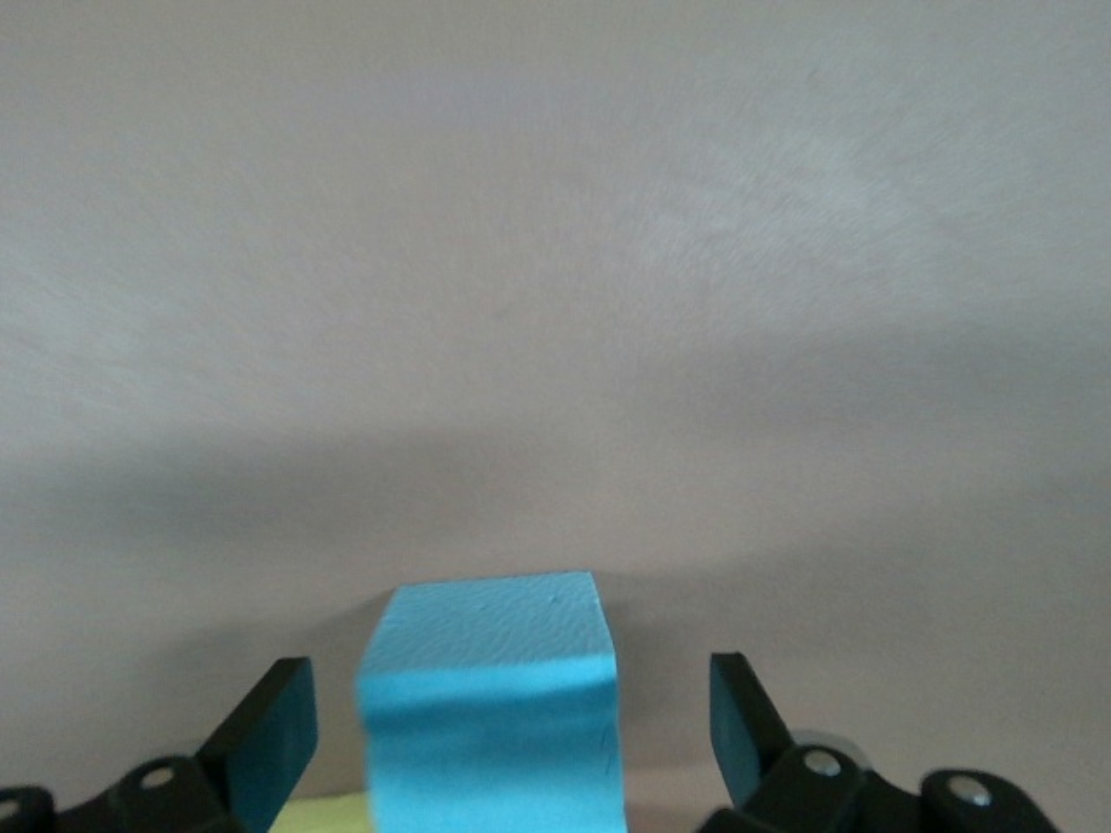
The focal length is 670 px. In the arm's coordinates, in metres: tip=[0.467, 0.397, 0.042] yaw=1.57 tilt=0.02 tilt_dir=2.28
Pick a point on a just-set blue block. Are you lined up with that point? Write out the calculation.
Just-set blue block: at (490, 703)
Spot straight below the gripper: (515, 663)
Error right in the image: about -0.005 m
Error up in the image: about -0.003 m
Image right, in the arm's axes = (cos(yaw), sin(yaw)) = (cos(1.57), sin(1.57)) = (0.001, 1.000)
Image up, in the arm's axes = (-sin(yaw), cos(yaw)) = (-1.000, 0.001)
Move = error right * image right + error up * image up = -0.005 * (0.001, 1.000) + (-0.003) * (-1.000, 0.001) = (0.003, -0.005) m
New position = tip + move = (0.467, 0.397) + (0.003, -0.005) = (0.470, 0.392) m
Distance to move = sqrt(0.003^2 + (-0.005)^2) = 0.006 m
Lined up (within 0.02 m)? 0.006 < 0.02, so yes
